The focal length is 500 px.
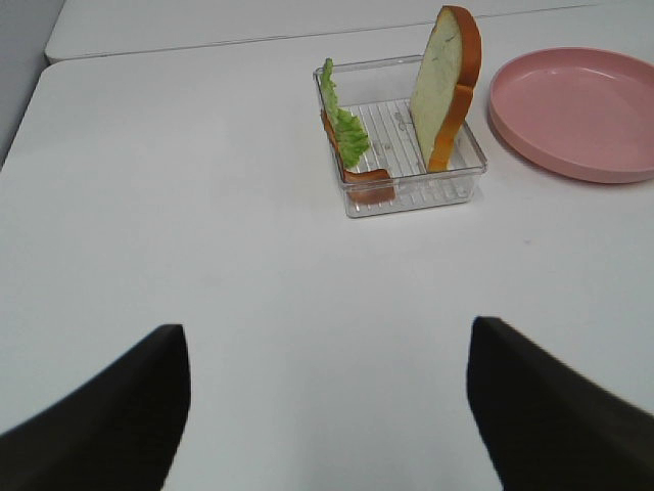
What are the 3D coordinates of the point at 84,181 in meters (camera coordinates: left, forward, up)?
(0.246, 0.519, 0.042)

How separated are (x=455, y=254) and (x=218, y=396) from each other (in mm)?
230

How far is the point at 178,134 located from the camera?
0.566m

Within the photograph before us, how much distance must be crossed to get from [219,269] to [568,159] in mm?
341

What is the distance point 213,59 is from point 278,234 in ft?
1.038

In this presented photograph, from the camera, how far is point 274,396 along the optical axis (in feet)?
1.199

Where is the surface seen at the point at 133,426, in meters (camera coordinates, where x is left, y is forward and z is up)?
(0.034, 0.089, -0.036)

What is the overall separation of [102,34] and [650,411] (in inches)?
29.94

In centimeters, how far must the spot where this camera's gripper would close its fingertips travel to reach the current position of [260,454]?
25.5

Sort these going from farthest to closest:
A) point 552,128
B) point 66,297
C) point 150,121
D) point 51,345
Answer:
point 150,121 → point 552,128 → point 66,297 → point 51,345

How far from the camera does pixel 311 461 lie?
0.336 meters

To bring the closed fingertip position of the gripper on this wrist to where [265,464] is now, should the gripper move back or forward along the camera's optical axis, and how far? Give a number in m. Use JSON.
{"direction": "forward", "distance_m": 0.215}

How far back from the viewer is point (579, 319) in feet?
1.311

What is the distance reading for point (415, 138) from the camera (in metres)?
0.548

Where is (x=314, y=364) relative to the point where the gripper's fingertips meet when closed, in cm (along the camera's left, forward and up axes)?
(0.8, 26.0, -7.5)

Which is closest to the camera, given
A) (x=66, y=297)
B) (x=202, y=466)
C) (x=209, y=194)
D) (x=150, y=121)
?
(x=202, y=466)

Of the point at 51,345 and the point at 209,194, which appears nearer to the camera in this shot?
the point at 51,345

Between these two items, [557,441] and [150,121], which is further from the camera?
[150,121]

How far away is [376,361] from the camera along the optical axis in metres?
0.381

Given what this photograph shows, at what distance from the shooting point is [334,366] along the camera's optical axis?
0.379 metres

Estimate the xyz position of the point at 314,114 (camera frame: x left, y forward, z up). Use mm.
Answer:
(13, 582, 126)

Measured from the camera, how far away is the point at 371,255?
1.467 feet

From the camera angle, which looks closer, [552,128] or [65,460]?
[65,460]

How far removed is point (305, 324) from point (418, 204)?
0.524ft

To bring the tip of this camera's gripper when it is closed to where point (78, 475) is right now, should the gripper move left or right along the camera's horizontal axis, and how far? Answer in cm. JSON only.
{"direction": "left", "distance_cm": 3.4}

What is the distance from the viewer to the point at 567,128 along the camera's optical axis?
54.4 cm

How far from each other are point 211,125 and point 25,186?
0.199 meters
